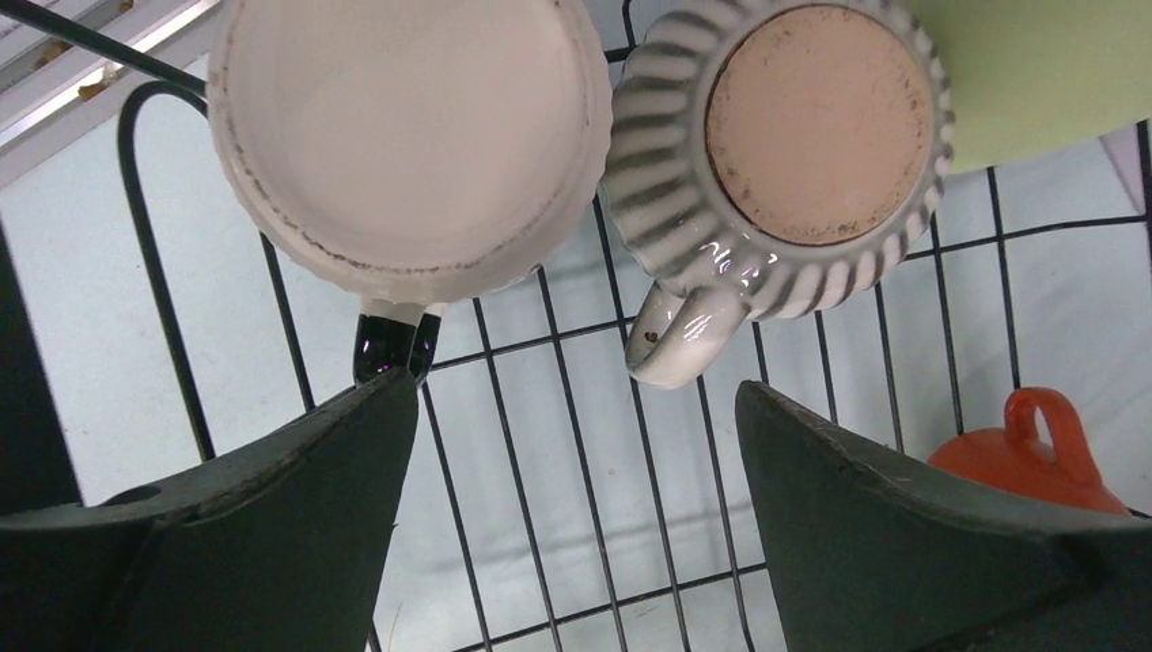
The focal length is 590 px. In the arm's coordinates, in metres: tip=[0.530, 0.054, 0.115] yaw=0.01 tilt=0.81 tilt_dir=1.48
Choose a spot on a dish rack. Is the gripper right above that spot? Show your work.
Dish rack: at (544, 406)
Where the gripper would land: (551, 355)
Offset right in the image: about -0.003 m
Offset up in the image: about -0.023 m
Image right, in the arm's axes = (cos(yaw), sin(yaw)) = (cos(0.01), sin(0.01)) = (1.000, 0.010)
Image up, in the arm's axes = (-sin(yaw), cos(yaw)) = (-0.010, 1.000)
Move = offset right * image right + offset up * image up = -0.003 * (1.000, 0.010) + (-0.023) * (-0.010, 1.000) = (-0.003, -0.023) m
New position = tip + move = (0.530, 0.054) + (-0.003, -0.023) = (0.527, 0.031) m
Length of the move = sqrt((-0.003)^2 + (-0.023)^2) = 0.023 m
Lined up (within 0.02 m)? 0.023 >= 0.02, so no
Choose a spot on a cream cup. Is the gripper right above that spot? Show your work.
Cream cup: at (406, 135)
Where the gripper would land: (551, 355)
Offset right in the image: about -0.036 m
Offset up in the image: about 0.059 m
Image right, in the arm's axes = (cos(yaw), sin(yaw)) = (cos(0.01), sin(0.01)) = (1.000, 0.010)
Image up, in the arm's axes = (-sin(yaw), cos(yaw)) = (-0.010, 1.000)
Move = offset right * image right + offset up * image up = -0.036 * (1.000, 0.010) + 0.059 * (-0.010, 1.000) = (-0.037, 0.059) m
New position = tip + move = (0.530, 0.054) + (-0.037, 0.059) = (0.493, 0.113) m
Length of the move = sqrt((-0.037)^2 + 0.059^2) = 0.070 m
Lined up (within 0.02 m)? 0.070 >= 0.02, so no
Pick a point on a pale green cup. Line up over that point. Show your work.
Pale green cup: at (1046, 69)
Where the gripper would land: (551, 355)
Offset right in the image: about 0.127 m
Offset up in the image: about 0.087 m
Image right, in the arm's axes = (cos(yaw), sin(yaw)) = (cos(0.01), sin(0.01)) = (1.000, 0.010)
Image up, in the arm's axes = (-sin(yaw), cos(yaw)) = (-0.010, 1.000)
Move = offset right * image right + offset up * image up = 0.127 * (1.000, 0.010) + 0.087 * (-0.010, 1.000) = (0.126, 0.088) m
New position = tip + move = (0.530, 0.054) + (0.126, 0.088) = (0.656, 0.142) m
Length of the move = sqrt(0.126^2 + 0.088^2) = 0.154 m
Lined up already (within 0.02 m)? 0.154 >= 0.02, so no
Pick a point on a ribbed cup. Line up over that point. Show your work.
Ribbed cup: at (787, 151)
Where the gripper would land: (551, 355)
Offset right in the image: about 0.053 m
Offset up in the image: about 0.062 m
Image right, in the arm's axes = (cos(yaw), sin(yaw)) = (cos(0.01), sin(0.01)) = (1.000, 0.010)
Image up, in the arm's axes = (-sin(yaw), cos(yaw)) = (-0.010, 1.000)
Move = offset right * image right + offset up * image up = 0.053 * (1.000, 0.010) + 0.062 * (-0.010, 1.000) = (0.052, 0.063) m
New position = tip + move = (0.530, 0.054) + (0.052, 0.063) = (0.582, 0.117) m
Length of the move = sqrt(0.052^2 + 0.063^2) = 0.082 m
Lined up already (within 0.02 m)? 0.082 >= 0.02, so no
